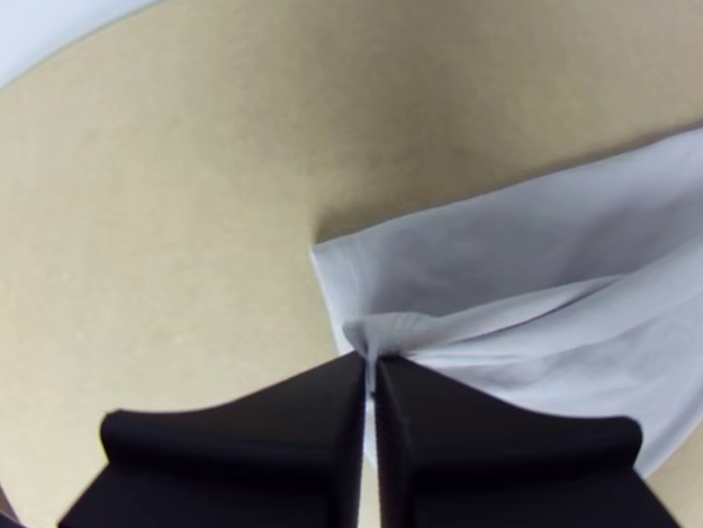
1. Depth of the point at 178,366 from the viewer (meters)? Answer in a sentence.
From where the picture was taken, the point at 178,366 is about 0.169 meters away.
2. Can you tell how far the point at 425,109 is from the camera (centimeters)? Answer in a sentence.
The point at 425,109 has a depth from the camera of 18.5 centimeters.
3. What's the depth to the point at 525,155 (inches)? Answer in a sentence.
Along the camera's viewing axis, the point at 525,155 is 7.4 inches out.
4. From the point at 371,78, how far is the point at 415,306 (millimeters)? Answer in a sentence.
distance from the point at 371,78 to the point at 415,306 is roughly 117 millimeters
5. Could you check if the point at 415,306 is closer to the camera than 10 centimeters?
No
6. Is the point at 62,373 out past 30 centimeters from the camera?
No
